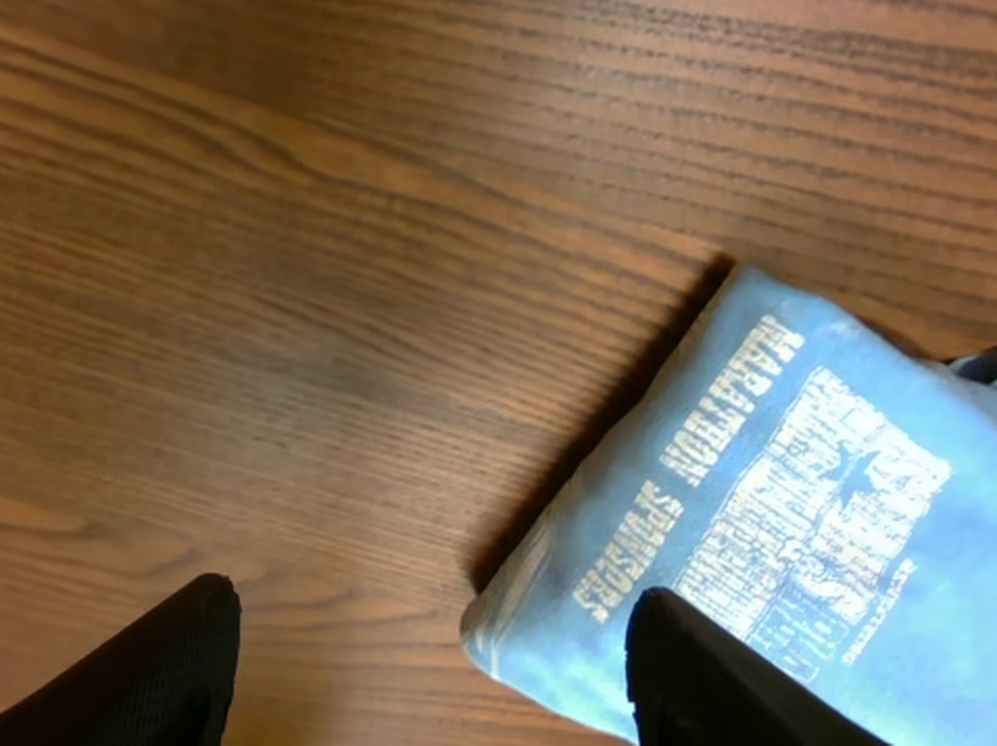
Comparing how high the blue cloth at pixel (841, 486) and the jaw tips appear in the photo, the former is higher.
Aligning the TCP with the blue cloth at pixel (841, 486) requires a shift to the right.
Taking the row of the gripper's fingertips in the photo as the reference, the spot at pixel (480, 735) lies below it.
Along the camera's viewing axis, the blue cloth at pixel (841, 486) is 0.183 m out.
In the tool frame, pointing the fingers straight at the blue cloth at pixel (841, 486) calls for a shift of 0.110 m right and 0.036 m down.
